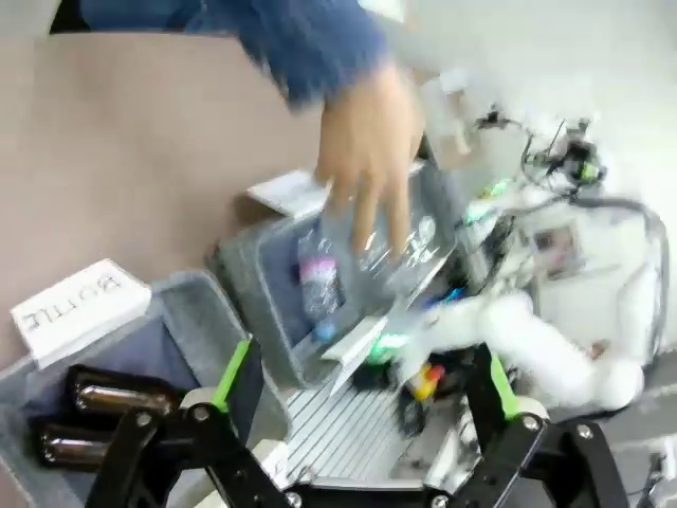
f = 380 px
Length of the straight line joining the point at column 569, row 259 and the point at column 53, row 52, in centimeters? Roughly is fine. 305
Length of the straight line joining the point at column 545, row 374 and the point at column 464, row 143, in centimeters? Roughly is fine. 178
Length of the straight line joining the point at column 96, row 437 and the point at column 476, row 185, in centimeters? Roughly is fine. 228
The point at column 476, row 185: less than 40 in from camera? No.
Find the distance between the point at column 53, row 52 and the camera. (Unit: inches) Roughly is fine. 13
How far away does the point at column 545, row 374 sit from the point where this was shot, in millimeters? 748
